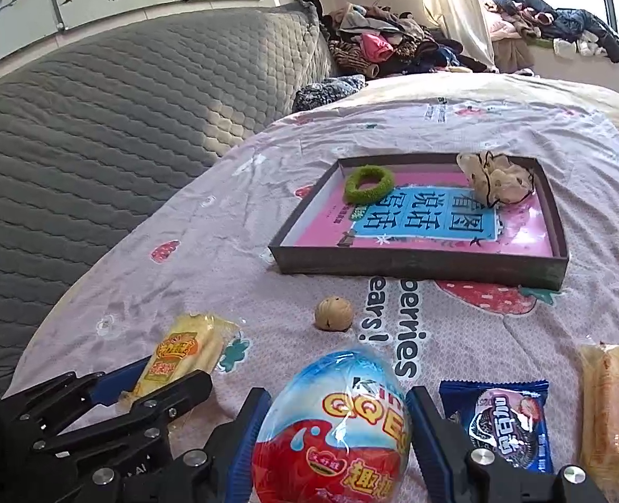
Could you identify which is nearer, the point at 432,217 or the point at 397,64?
the point at 432,217

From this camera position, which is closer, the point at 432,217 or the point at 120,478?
the point at 120,478

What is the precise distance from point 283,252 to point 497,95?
0.949 metres

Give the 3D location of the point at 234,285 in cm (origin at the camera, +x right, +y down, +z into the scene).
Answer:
(-8.7, 3.8, 36.5)

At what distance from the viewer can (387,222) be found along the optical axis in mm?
376

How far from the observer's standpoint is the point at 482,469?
0.056m

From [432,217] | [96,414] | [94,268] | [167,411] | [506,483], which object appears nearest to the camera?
[506,483]

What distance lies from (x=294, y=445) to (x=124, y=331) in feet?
1.212

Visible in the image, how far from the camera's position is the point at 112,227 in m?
0.656

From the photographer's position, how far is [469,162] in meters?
0.335

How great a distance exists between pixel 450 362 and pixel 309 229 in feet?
0.842

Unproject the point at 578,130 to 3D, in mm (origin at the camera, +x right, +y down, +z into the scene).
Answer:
(536, -288, 467)

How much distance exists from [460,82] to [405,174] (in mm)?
1007

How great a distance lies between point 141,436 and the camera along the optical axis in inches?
4.06

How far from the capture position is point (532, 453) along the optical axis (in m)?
0.112

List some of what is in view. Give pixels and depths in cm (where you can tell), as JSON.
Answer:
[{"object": "grey quilted headboard", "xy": [79, 153]}, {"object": "yellow snack packet", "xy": [612, 415]}, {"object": "blue cookie packet", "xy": [506, 425], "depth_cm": 13.0}]

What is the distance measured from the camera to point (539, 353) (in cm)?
17.8

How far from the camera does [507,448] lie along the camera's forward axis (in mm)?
121
